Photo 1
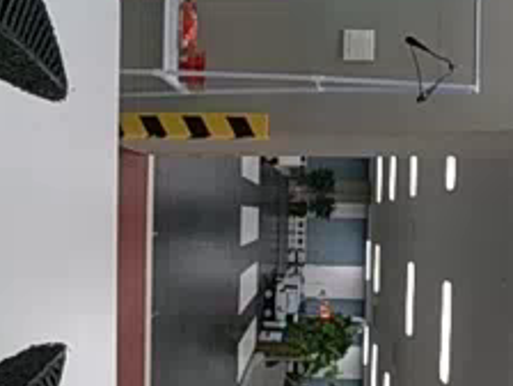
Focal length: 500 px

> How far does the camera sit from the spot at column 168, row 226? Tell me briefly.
About 11.2 ft.
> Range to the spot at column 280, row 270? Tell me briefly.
Roughly 33.4 ft.
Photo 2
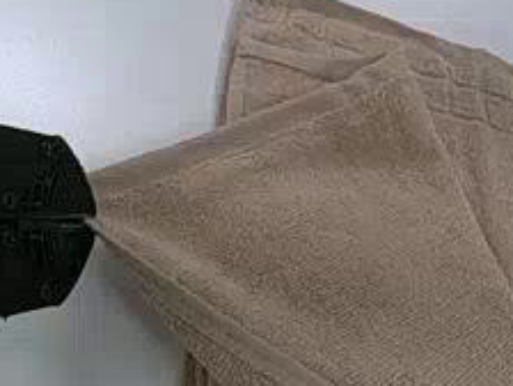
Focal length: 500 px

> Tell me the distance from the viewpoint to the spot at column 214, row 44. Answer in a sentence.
The depth is 1.0 ft.
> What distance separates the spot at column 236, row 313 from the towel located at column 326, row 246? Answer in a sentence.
The distance is about 0.2 ft.
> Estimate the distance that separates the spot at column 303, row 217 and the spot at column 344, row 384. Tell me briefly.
roughly 0.3 ft
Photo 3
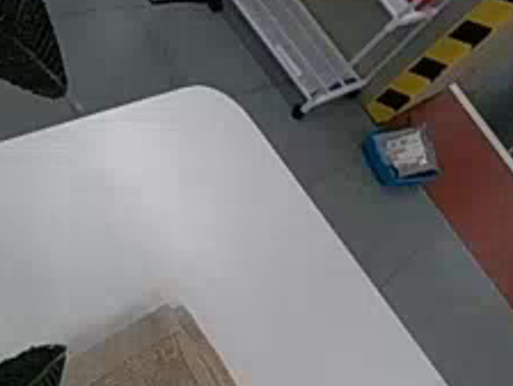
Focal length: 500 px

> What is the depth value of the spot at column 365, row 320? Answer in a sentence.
It's 1.2 ft away.
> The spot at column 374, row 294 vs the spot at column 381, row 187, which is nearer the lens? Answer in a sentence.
The spot at column 374, row 294 is nearer.
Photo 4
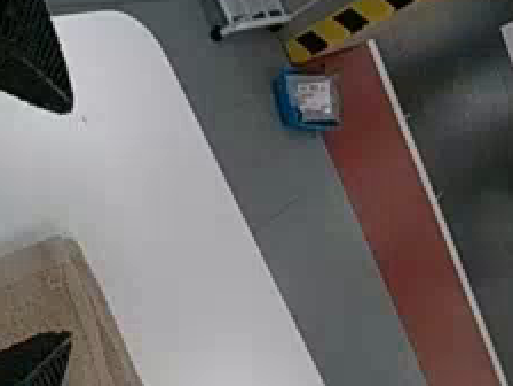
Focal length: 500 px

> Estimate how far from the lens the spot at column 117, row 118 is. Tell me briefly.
1.2 ft from the camera.
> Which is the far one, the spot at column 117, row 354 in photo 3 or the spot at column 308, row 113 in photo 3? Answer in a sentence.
It would be the spot at column 308, row 113 in photo 3.
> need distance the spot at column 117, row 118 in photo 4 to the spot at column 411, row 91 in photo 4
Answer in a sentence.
It's about 9.8 ft.
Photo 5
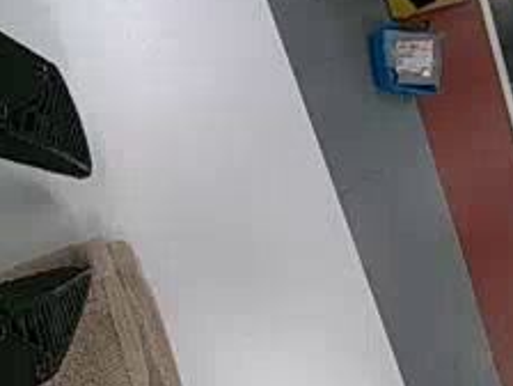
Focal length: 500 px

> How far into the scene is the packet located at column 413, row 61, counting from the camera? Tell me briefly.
Roughly 5.8 ft.
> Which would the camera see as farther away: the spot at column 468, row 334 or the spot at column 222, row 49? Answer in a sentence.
The spot at column 468, row 334, it's more distant.
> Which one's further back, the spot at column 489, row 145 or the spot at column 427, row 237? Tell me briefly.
The spot at column 489, row 145, by depth.
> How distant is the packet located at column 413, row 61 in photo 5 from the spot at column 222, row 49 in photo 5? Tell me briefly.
approx 5.3 ft
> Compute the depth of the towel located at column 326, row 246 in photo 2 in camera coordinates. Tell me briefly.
Around 0.8 ft.
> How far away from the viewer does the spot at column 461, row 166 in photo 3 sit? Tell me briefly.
Approximately 7.6 ft.
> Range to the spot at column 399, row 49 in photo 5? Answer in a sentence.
The spot at column 399, row 49 in photo 5 sits about 5.7 ft away.
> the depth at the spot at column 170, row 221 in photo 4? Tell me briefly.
Somewhere near 1.2 ft.
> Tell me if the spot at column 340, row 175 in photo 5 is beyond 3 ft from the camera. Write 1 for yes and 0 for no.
1
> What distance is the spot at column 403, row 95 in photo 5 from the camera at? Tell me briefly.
Somewhere near 6.2 ft.
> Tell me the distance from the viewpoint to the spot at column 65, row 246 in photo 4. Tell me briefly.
Approximately 0.9 ft.
